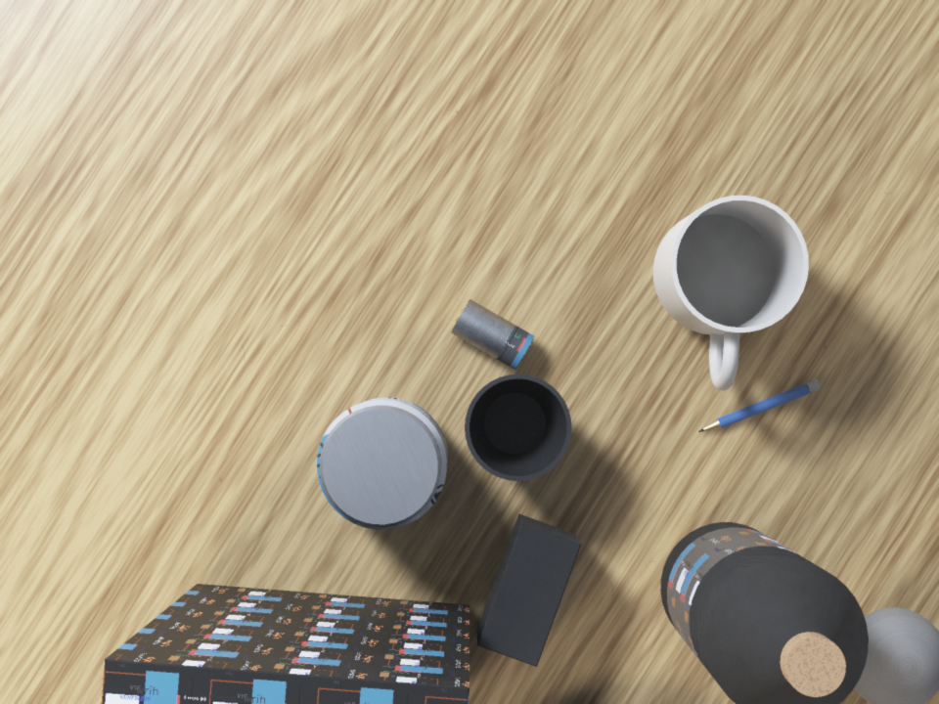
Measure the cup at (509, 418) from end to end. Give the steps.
Physical span ≈ 6.7 cm
Endpoints: (480, 389), (555, 465)
Span in pixels = √((555 − 480)² + (465 − 389)²) = 107 px
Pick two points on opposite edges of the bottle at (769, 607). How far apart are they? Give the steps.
Physical span ≈ 8.3 cm
Endpoints: (721, 688), (800, 556)
Span in pixels = √((800 − 721)² + (688 − 556)²) = 154 px
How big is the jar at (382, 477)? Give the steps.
Physical span ≈ 8.3 cm
Endpoints: (382, 397), (382, 529)
Span in pixels = 529 − 397 = 132 px
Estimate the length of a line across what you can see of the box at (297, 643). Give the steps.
Physical span ≈ 20.3 cm
Endpoints: (123, 643), (469, 643)
Span in pixels = 469 − 123 = 346 px
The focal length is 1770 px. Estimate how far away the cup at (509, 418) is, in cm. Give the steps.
Depth = focal length × physical span / span in pixels = 1770 × 6.7 / 107 = 110.8 cm
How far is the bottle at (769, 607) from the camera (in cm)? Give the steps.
Depth = focal length × physical span / span in pixels = 1770 × 8.3 / 154 = 95.4 cm
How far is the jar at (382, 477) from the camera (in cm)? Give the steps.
Depth = focal length × physical span / span in pixels = 1770 × 8.3 / 132 = 111.3 cm
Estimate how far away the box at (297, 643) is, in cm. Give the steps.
Depth = focal length × physical span / span in pixels = 1770 × 20.3 / 346 = 103.8 cm
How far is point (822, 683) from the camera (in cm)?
88.3
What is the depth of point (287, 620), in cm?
106.3
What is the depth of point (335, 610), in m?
1.119
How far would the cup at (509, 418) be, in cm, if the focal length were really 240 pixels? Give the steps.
Depth = focal length × physical span / span in pixels = 240 × 6.7 / 107 = 15.0 cm
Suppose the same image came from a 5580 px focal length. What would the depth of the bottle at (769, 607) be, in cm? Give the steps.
Depth = focal length × physical span / span in pixels = 5580 × 8.3 / 154 = 300.7 cm
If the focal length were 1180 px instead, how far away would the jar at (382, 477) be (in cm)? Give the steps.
Depth = focal length × physical span / span in pixels = 1180 × 8.3 / 132 = 74.2 cm
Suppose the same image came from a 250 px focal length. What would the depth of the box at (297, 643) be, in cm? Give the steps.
Depth = focal length × physical span / span in pixels = 250 × 20.3 / 346 = 14.7 cm
